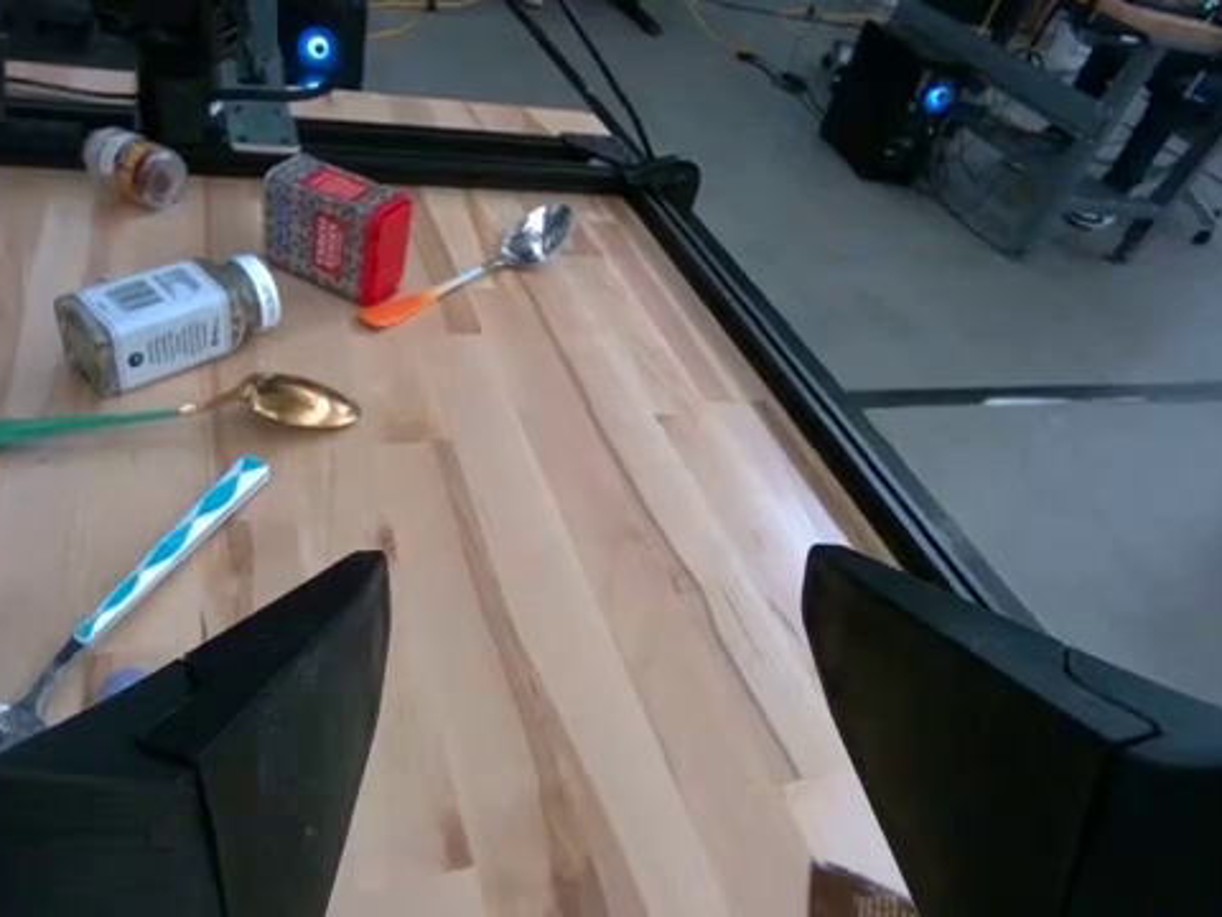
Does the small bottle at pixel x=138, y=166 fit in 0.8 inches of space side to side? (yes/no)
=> No.
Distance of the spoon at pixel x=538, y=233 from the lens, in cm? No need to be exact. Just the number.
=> 60
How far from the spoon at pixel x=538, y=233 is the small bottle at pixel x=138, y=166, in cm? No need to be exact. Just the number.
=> 27
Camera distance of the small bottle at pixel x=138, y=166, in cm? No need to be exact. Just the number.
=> 55
